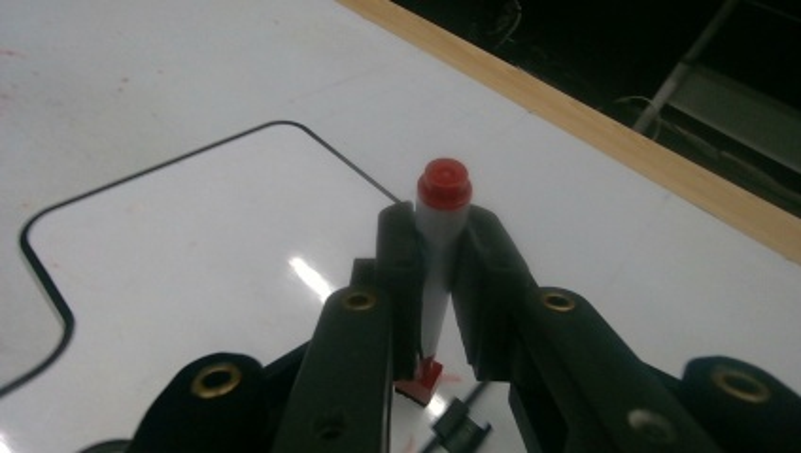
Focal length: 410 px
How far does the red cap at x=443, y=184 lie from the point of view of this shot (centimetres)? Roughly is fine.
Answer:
8 cm.
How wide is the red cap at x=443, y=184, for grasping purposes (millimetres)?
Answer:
11 mm.
